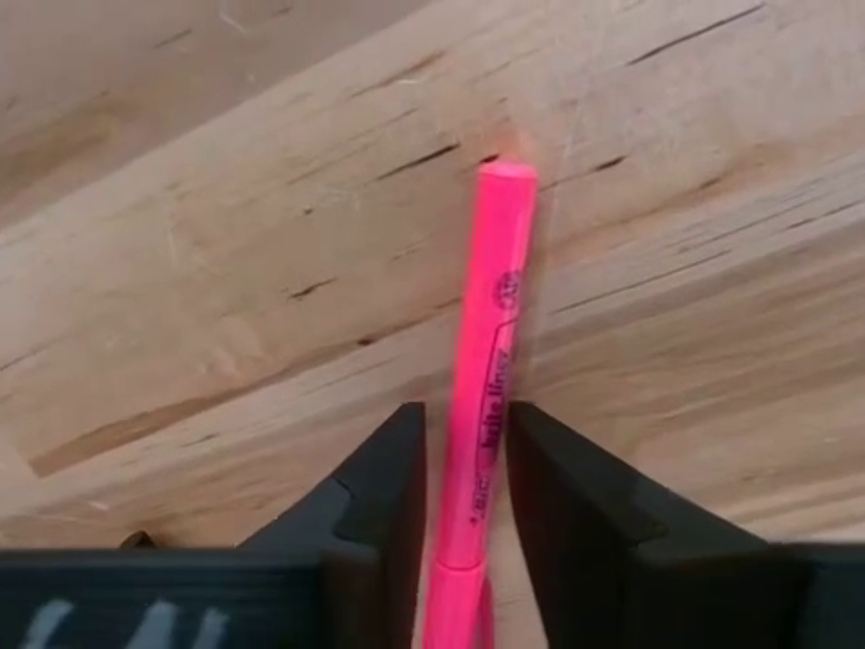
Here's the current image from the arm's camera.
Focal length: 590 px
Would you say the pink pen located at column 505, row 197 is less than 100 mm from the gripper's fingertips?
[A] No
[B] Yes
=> [B]
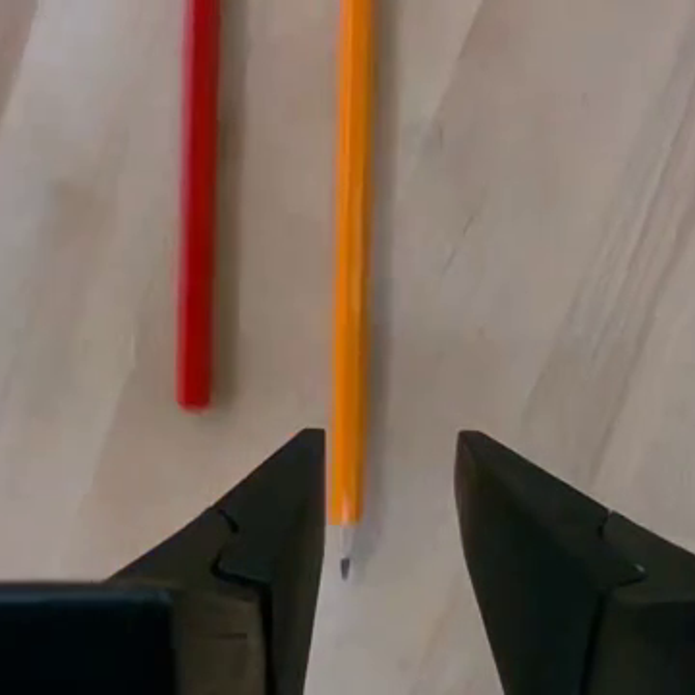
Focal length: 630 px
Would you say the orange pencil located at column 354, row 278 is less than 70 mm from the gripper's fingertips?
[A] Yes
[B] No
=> [A]
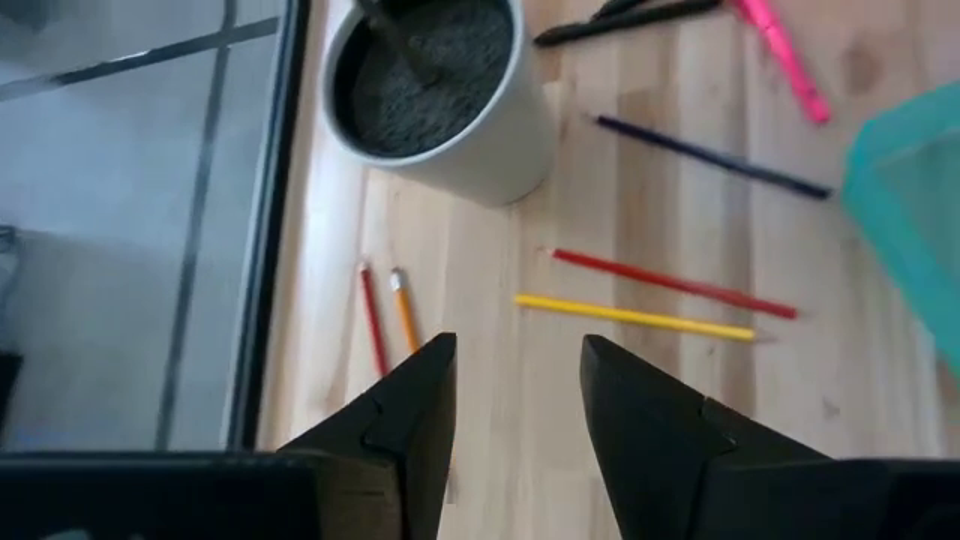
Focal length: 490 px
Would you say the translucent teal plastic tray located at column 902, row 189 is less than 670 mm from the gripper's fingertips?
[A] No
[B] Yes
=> [B]
